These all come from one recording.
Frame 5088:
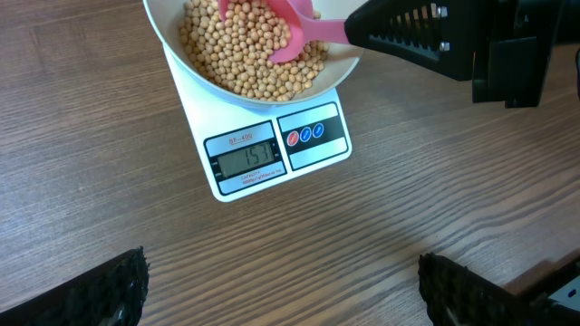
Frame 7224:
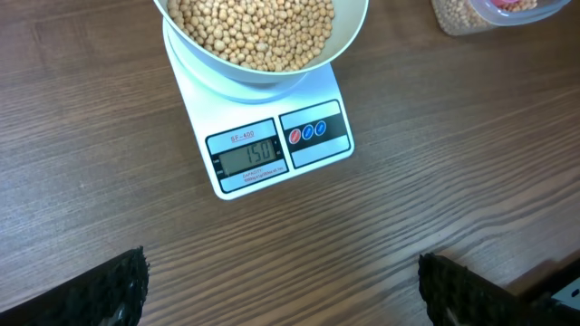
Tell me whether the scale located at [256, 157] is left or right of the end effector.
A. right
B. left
B

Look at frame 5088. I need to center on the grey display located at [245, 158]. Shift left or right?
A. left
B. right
A

